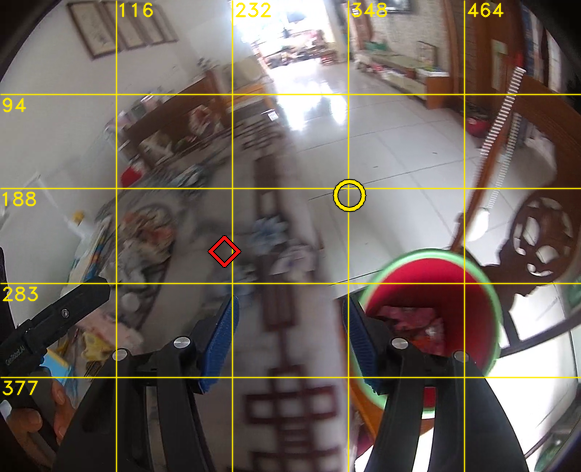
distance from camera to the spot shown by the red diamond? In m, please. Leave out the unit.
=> 0.325
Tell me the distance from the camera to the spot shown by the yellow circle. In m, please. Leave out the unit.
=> 1.308
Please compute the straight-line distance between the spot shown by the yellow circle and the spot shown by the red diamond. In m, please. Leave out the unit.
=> 1.126
